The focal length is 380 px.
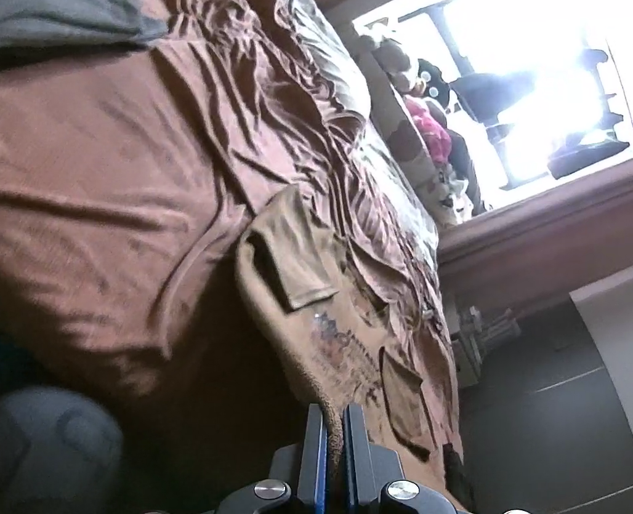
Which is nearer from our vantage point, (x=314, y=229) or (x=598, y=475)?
(x=314, y=229)

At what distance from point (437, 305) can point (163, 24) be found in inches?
44.41

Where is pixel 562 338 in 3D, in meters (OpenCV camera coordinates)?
(1.445, 0.428, 1.854)

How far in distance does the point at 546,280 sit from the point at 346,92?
1.640 meters

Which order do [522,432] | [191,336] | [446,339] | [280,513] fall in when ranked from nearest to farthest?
[280,513], [191,336], [446,339], [522,432]

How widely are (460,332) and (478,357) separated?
0.251 meters

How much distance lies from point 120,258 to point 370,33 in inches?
65.20

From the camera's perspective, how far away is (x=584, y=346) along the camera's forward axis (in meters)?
1.721

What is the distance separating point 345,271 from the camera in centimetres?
71.5

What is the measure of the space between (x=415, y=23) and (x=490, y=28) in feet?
1.536

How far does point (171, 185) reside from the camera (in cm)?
37.4

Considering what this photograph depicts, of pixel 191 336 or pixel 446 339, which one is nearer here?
pixel 191 336

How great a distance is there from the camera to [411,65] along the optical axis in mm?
1604

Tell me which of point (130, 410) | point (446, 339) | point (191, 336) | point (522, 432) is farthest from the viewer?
point (522, 432)

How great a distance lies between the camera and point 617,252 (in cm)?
176.5

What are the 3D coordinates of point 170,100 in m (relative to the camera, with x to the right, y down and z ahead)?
(-0.185, -0.206, 0.432)

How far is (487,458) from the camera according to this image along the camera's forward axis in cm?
160.6

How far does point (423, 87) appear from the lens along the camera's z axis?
2007mm

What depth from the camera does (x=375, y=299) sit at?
2.568ft

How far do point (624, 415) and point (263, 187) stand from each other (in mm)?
1948

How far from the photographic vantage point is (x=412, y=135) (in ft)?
5.893

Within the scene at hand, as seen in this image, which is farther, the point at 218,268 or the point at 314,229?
the point at 314,229

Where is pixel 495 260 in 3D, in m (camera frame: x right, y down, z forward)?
(0.989, -0.007, 1.948)
